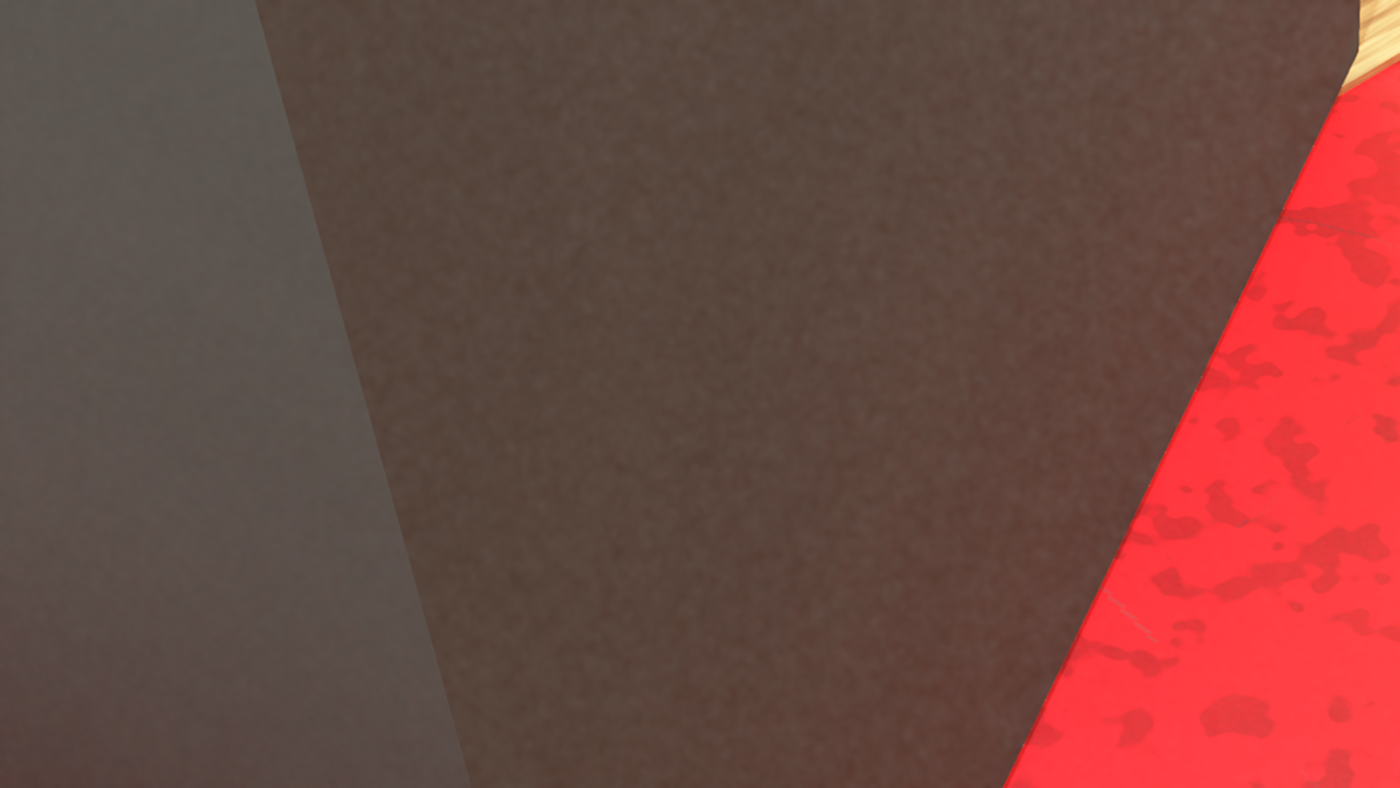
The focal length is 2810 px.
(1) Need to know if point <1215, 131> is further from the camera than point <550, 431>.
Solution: Yes
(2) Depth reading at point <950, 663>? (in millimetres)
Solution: Around 317mm
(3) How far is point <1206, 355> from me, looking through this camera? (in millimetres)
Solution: Around 398mm
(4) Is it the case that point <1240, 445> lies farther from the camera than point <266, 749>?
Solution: Yes
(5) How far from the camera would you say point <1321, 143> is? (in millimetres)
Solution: Around 437mm
